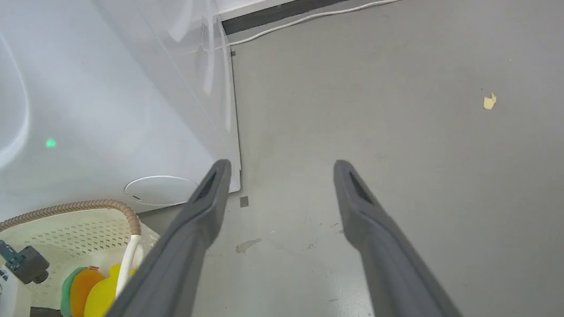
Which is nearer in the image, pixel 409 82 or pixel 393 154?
pixel 393 154

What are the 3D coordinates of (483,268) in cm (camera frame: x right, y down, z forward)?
(28.3, 15.5, 36.8)

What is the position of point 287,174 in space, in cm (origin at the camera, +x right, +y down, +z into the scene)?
(1.0, 3.1, 50.0)

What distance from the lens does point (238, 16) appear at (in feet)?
2.33

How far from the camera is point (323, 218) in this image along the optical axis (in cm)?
44.7

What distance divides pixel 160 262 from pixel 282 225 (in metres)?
0.40

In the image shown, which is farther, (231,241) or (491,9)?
(491,9)

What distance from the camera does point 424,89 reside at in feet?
1.77

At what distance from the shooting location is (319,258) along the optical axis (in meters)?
0.41

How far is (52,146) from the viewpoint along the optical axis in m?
0.28

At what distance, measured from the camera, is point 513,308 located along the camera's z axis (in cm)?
33.7

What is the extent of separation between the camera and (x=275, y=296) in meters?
0.40

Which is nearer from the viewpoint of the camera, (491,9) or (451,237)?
(451,237)

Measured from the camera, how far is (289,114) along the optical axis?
570 millimetres

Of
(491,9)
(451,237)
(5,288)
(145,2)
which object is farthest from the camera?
(491,9)

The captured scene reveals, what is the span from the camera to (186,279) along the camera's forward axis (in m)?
0.06

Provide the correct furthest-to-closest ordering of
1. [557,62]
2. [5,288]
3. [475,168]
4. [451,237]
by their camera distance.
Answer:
[557,62] > [475,168] > [451,237] > [5,288]

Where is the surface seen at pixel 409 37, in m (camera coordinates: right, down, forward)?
(0.302, -0.288, 0.612)

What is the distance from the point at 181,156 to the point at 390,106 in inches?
16.40

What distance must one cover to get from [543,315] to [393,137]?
0.33m

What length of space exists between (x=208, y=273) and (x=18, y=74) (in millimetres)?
365

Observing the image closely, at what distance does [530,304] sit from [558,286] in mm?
50

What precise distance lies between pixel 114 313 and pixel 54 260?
566mm
